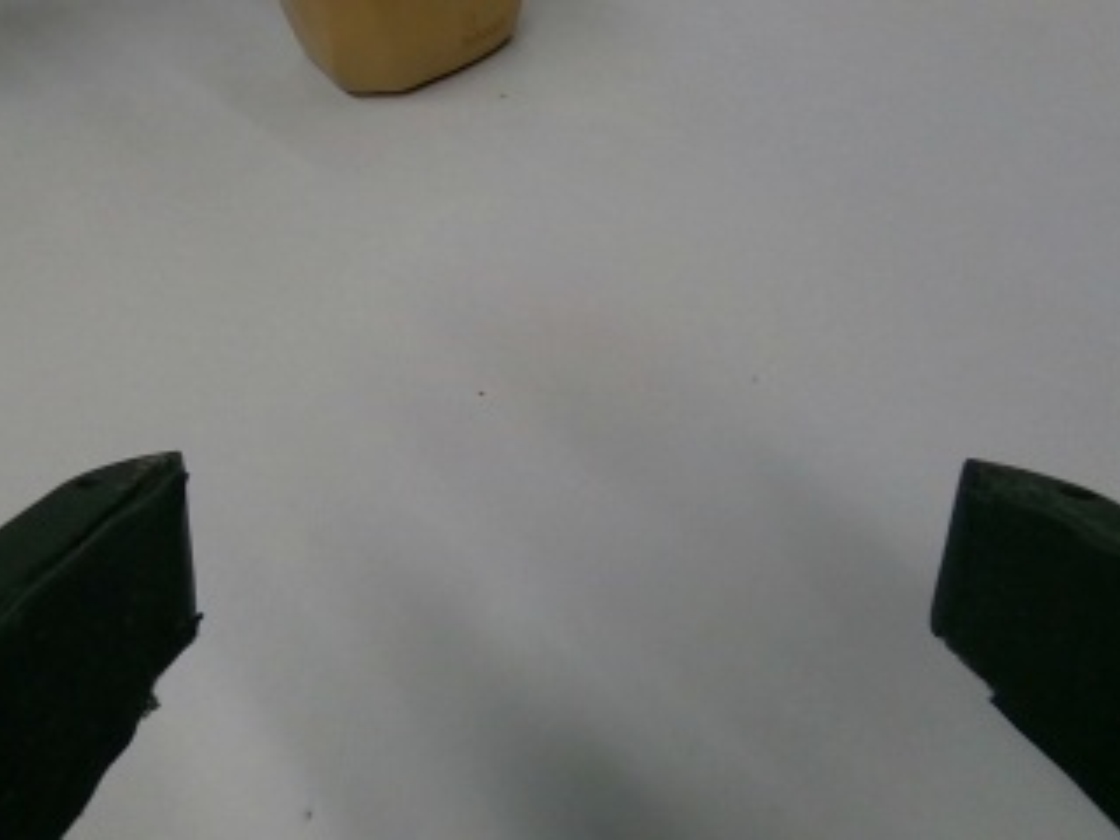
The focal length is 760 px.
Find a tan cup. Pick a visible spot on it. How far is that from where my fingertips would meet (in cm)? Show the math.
Where the fingertips would meet: at (545, 464), depth ≈ 11.2 cm
Tan cup: at (386, 43), depth ≈ 24.9 cm
Forward = object depth - fingertip depth = 24.9 - 11.2 = 13.7 cm
Right of the fingertips ≈ -4.1 cm
Down from the fingertips ≈ -13.0 cm
Straight-line distance = sqrt(forward^2 + right^2 + down^2) = sqrt(13.7^2 + (-4.1)^2 + (-13.0)^2) = 19.3 cm
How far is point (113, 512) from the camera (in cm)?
7.5
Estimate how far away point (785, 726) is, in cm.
13.7
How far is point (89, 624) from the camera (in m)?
0.07
